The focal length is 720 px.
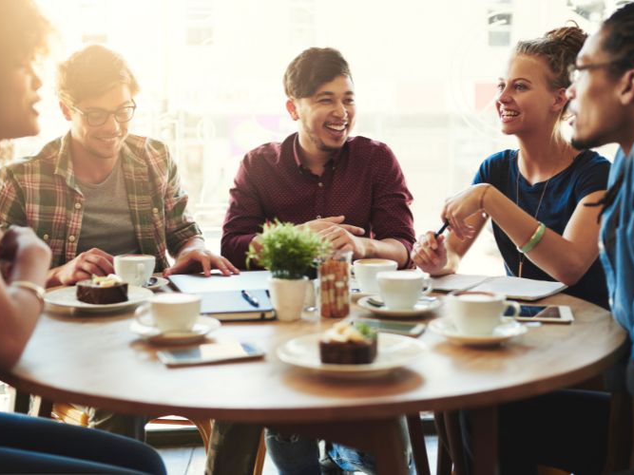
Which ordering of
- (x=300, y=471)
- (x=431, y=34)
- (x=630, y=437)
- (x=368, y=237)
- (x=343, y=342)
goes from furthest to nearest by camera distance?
(x=431, y=34) > (x=368, y=237) > (x=300, y=471) > (x=630, y=437) > (x=343, y=342)

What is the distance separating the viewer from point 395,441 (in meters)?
1.09

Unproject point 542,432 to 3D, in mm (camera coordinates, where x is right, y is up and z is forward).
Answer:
(498, -432, 1593)

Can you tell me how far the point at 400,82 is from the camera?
2914 millimetres

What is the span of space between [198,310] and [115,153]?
1098mm

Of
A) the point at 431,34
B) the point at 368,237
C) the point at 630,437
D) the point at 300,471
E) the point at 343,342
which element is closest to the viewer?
the point at 343,342

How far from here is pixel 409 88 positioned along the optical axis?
2.93 meters

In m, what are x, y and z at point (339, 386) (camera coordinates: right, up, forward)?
(0.03, -0.22, 1.08)

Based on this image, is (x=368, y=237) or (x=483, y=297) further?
(x=368, y=237)

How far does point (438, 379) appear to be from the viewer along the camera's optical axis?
111cm

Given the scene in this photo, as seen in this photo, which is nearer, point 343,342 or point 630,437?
point 343,342

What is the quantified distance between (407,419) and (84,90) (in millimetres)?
1385

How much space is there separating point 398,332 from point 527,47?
4.00ft

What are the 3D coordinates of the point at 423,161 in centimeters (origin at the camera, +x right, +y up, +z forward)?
(45, 32, 301)

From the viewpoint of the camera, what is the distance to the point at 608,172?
2.04m

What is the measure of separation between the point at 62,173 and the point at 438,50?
156 cm

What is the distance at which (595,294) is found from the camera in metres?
2.03

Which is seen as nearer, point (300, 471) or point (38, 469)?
point (38, 469)

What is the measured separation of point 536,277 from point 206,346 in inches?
48.2

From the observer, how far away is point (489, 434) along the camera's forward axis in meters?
1.19

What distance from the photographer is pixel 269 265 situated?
149cm

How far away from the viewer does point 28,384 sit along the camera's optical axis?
1119 millimetres

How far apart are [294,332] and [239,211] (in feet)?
3.56
